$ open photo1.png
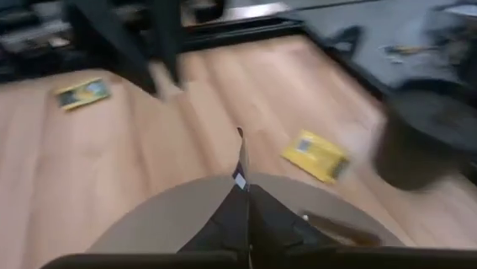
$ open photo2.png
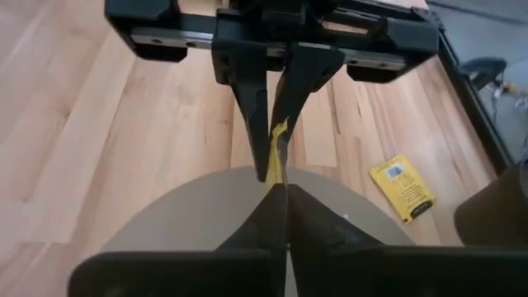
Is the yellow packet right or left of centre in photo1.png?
right
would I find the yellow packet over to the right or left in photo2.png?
right
